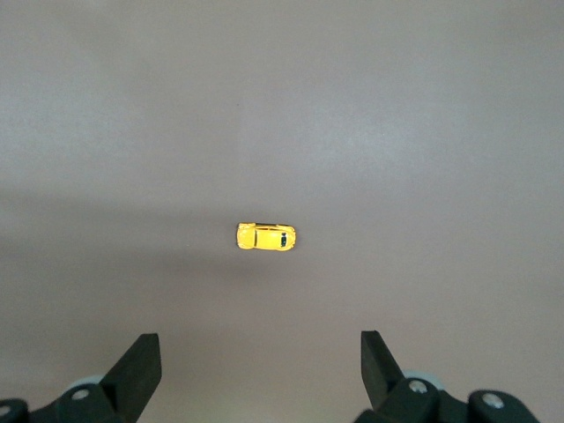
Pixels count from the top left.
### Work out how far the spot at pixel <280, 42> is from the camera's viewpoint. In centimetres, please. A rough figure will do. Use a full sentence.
In this image, the depth of the spot at pixel <280, 42> is roughly 60 centimeters.

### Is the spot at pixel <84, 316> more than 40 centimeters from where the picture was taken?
Yes.

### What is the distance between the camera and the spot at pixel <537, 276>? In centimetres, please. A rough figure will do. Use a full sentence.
The camera depth at the spot at pixel <537, 276> is 62 centimeters.

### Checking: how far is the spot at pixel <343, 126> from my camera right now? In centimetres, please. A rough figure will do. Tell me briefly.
The spot at pixel <343, 126> sits 61 centimeters from the camera.

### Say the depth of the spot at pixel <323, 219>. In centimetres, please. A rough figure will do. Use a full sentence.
Looking through the camera, the spot at pixel <323, 219> is about 63 centimeters away.

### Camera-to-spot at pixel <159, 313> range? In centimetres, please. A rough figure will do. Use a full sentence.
In camera coordinates, the spot at pixel <159, 313> has a depth of 67 centimeters.

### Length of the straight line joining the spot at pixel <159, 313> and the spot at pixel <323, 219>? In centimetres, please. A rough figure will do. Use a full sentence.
From the spot at pixel <159, 313> to the spot at pixel <323, 219> it is 37 centimeters.

